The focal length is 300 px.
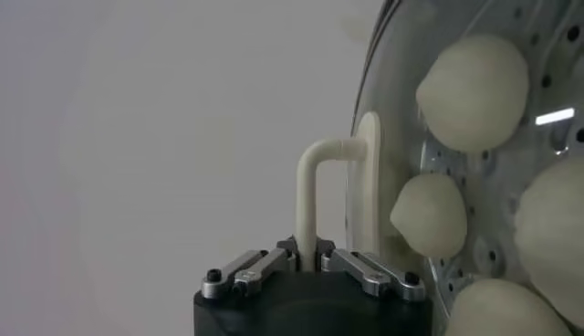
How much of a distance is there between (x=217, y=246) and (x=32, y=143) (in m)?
0.377

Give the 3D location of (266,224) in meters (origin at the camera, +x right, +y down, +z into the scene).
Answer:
(-0.046, 0.094, 0.517)

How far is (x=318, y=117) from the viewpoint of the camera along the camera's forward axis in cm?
53.2

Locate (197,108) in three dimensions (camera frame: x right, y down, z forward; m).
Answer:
(-0.172, -0.109, 0.537)

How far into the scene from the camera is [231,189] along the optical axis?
0.523 meters

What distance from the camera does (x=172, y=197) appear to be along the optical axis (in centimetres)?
52.3

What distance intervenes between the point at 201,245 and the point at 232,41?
363 millimetres

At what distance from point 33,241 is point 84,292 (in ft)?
0.412

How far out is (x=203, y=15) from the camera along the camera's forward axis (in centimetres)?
54.5

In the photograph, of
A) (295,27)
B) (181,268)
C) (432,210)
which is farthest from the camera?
(295,27)

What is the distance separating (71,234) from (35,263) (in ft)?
0.245

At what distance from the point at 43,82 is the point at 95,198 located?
0.764 ft

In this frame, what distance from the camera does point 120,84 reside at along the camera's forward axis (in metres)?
0.539

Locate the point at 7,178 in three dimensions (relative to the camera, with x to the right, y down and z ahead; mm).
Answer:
(-499, 16, 519)

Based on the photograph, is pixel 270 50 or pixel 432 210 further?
pixel 270 50

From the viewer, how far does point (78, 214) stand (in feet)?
1.695

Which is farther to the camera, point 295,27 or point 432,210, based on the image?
point 295,27

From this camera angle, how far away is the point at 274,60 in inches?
21.17

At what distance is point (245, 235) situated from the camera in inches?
20.19

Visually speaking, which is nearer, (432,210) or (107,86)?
(432,210)

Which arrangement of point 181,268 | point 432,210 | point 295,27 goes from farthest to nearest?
point 295,27 → point 181,268 → point 432,210

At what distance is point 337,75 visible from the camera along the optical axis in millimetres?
535

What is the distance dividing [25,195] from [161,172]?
23.8 centimetres
